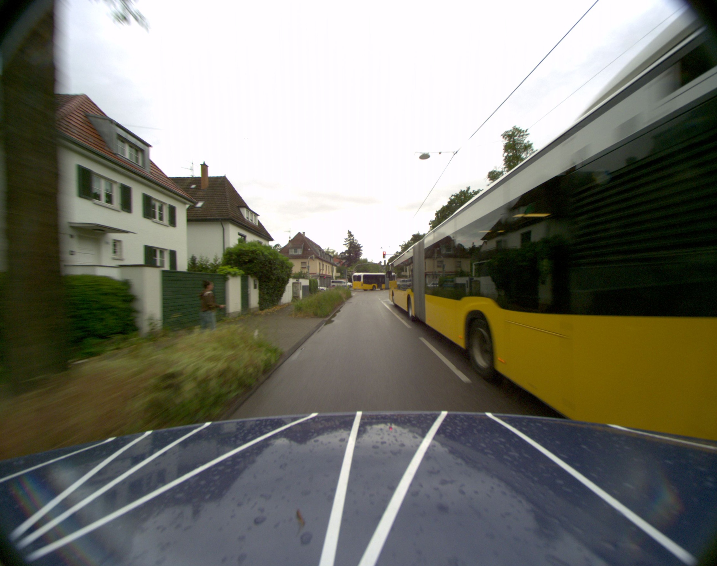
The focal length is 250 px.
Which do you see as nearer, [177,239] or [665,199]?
[665,199]

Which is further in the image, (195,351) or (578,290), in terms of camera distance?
(195,351)

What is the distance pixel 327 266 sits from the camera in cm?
6731

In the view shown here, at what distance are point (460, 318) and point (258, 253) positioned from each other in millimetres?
10412

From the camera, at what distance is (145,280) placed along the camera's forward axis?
21.0 feet

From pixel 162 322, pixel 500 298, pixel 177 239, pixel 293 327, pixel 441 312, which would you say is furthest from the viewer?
pixel 177 239

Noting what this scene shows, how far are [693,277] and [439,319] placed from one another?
4.35m

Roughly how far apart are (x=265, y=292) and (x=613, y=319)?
45.2 feet

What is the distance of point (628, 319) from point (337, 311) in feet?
45.3

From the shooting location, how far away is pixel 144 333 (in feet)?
20.8

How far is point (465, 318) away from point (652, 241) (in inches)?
110

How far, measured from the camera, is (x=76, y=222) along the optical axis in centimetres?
1031

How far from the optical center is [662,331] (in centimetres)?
140

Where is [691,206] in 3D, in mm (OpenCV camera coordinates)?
(1835, -441, 1393)

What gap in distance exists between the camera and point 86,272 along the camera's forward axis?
992 cm

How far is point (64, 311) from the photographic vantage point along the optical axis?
185 inches

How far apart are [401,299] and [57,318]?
10413mm

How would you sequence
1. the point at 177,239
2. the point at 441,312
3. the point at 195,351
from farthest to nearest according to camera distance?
the point at 177,239, the point at 441,312, the point at 195,351

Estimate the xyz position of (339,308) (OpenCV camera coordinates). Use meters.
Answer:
(-1.32, 1.48, 16.59)

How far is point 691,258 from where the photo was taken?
53.1 inches

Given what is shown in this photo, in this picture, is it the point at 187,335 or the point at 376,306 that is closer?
the point at 187,335

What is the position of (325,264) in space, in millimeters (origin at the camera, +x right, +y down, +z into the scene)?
(-8702, -5343, 64399)

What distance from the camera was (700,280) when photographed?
51.7 inches
